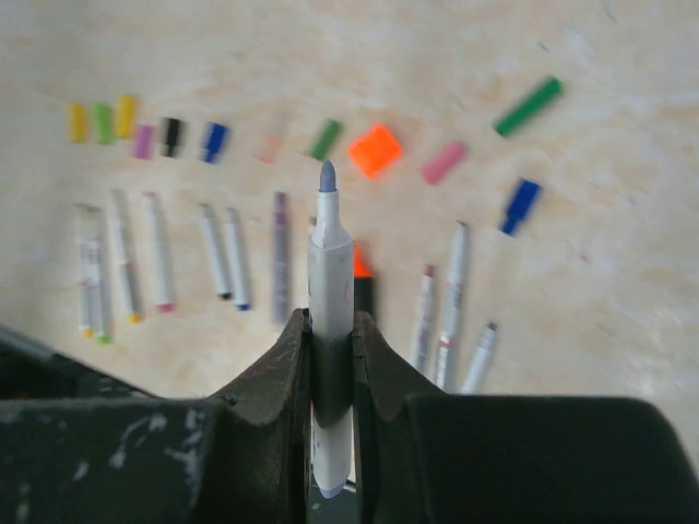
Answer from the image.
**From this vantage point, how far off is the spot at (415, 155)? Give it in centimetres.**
29.3

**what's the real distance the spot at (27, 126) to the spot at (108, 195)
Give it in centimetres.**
16.7

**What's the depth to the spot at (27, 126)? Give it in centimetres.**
47.5

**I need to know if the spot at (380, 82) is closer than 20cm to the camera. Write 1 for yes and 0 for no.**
0

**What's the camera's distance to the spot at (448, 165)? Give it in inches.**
11.0

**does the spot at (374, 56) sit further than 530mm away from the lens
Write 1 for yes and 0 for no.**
0

